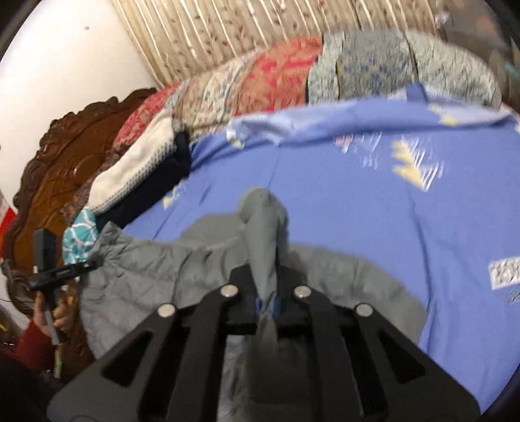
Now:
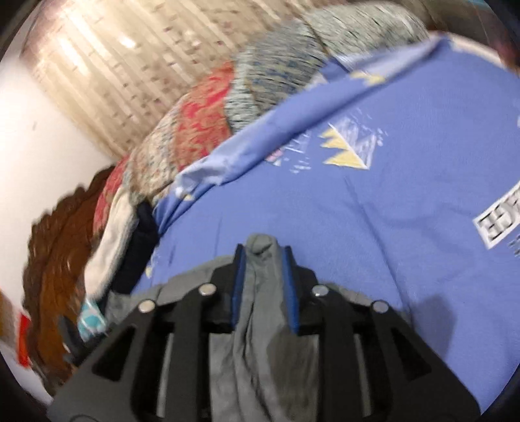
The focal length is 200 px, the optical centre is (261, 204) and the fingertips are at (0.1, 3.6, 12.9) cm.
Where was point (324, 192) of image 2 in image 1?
[387, 192]
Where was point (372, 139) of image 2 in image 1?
[434, 168]
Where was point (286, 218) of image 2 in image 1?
[344, 202]
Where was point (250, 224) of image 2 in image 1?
[304, 193]
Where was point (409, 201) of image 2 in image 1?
[450, 228]
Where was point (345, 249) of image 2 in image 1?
[398, 245]
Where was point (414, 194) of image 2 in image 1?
[455, 225]
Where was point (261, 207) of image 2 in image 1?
[322, 181]
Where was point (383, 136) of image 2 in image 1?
[443, 171]
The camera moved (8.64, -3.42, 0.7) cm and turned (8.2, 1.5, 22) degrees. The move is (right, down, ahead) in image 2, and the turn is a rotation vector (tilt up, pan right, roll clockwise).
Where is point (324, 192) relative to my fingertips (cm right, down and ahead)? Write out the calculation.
Same point in image 1: (387, 192)
Lens distortion: too large to triangulate
Depth by eye ~ 26.7 cm
Right of the camera ~ 8.7 cm
Down from the camera ~ -1.7 cm
Offset = (right, down, depth) - fingertips = (8.7, -1.7, 26.7) - (0.1, 3.6, 12.9) = (8.6, -5.3, 13.8) cm
Between the fingers? no
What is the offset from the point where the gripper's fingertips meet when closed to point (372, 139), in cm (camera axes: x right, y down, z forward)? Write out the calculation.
Same point in image 1: (434, 168)
Lens distortion: too large to triangulate
Depth by eye ~ 25.7 cm
Right of the camera ~ 16.7 cm
Down from the camera ~ -9.7 cm
Offset = (right, down, depth) - fingertips = (16.7, -9.7, 25.7) - (0.1, 3.6, 12.9) = (16.6, -13.3, 12.8) cm
Between the fingers? no
